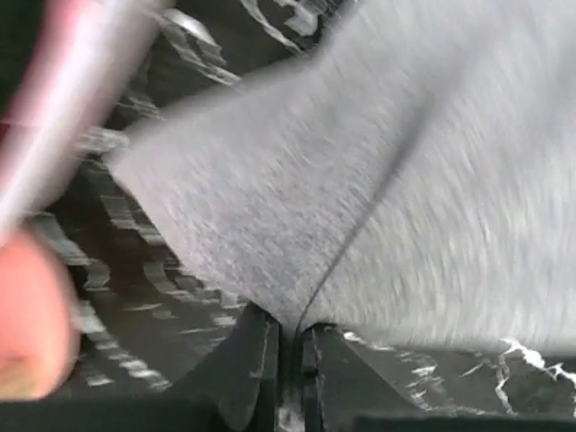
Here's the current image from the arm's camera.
**Depth reading at the surface at (32, 121), in cm?**
29.2

**camera-to-surface at (55, 381) minus camera-to-surface at (498, 364), in cm?**
10.4

**Please tell me whether the surface at (47, 429) or the surface at (86, 325) is farther from the camera.**
surface at (86, 325)

**Under 10 cm from the camera, the surface at (250, 381)? True or false?**
true

**the depth at the surface at (282, 313), in cm?**
11.8

